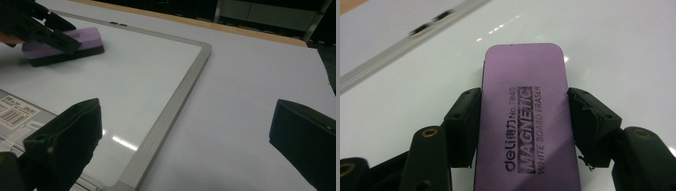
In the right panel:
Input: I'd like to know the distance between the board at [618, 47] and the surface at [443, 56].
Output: Close to 15.0 cm.
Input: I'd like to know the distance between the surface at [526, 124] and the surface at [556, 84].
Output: Close to 2.8 cm.
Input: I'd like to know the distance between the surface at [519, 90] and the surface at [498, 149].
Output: Close to 3.2 cm.
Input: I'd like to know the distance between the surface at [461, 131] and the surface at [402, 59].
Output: Close to 13.1 cm.
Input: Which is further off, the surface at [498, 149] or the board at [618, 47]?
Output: The board at [618, 47] is the farther one.
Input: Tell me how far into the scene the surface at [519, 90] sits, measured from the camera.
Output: The camera is 9.2 cm from the surface at [519, 90].
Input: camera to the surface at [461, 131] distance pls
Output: Around 6.8 cm.
